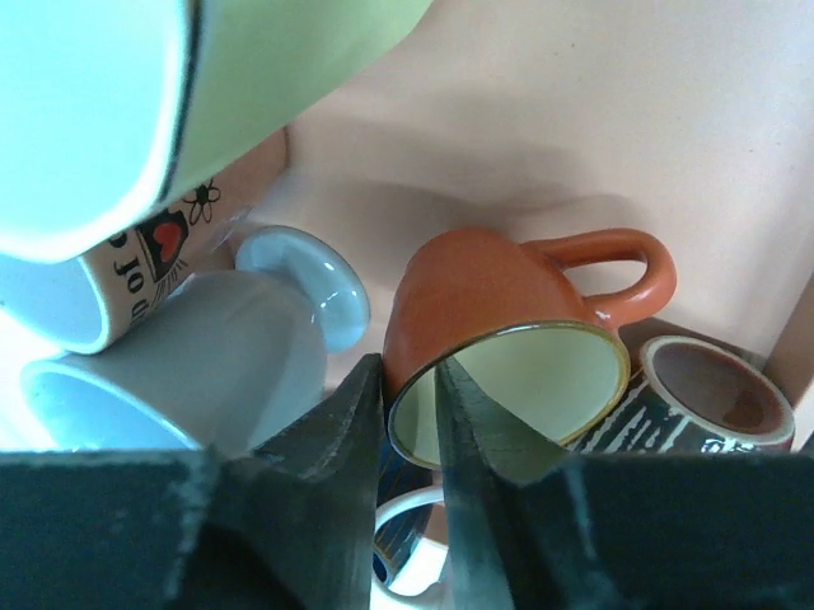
> If the white mug at (224, 367) tows the orange mug at (485, 299) behind it, which way is the pair heading in the image, right or left?
left
> If the orange mug at (485, 299) and the white mug at (224, 367) got mixed up and traded places, where would the orange mug at (485, 299) sit relative to the white mug at (224, 367) afterward, left or right?
left
